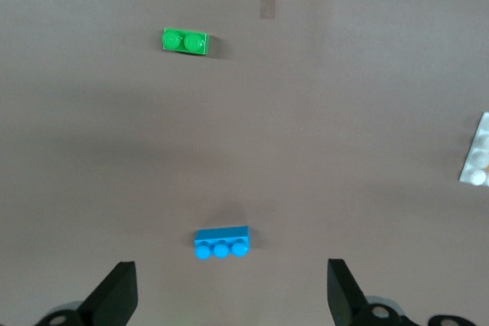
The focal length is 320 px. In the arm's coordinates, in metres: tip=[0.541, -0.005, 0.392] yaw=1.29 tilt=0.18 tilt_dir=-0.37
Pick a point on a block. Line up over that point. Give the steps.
Block: at (222, 242)
Where the gripper would land: (251, 117)
Offset right in the picture ≈ -0.054 m
Offset up in the picture ≈ -0.211 m
Picture right, in the arm's axes = (cos(yaw), sin(yaw)) = (cos(1.29), sin(1.29)) = (0.277, 0.961)
Picture up, in the arm's axes = (-sin(yaw), cos(yaw)) = (-0.961, 0.277)
Move = offset right · picture right + offset up · picture up = -0.054 · (0.277, 0.961) + (-0.211) · (-0.961, 0.277) = (0.188, -0.110) m
New position = tip + move = (0.541, -0.005) + (0.188, -0.110) = (0.729, -0.115) m
Distance to move = √(0.188² + (-0.110)²) = 0.218 m
Lined up to begin with (within 0.02 m)? 0.218 ≥ 0.02, so no
